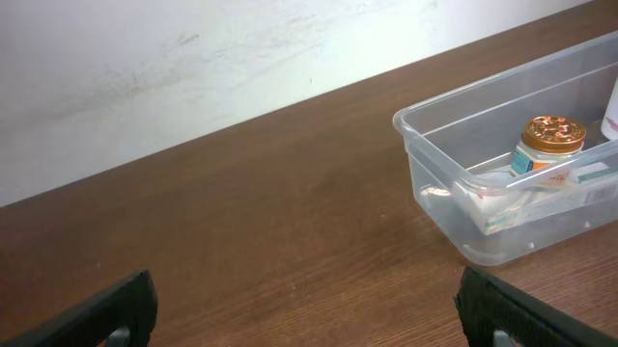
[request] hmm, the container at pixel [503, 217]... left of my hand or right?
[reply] right
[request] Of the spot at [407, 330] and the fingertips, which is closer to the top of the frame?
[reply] the fingertips
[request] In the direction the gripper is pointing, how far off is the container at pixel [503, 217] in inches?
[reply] 4.3
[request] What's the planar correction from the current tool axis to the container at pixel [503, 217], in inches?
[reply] right 5.3 / down 1.9
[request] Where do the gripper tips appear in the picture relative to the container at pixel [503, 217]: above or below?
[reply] below
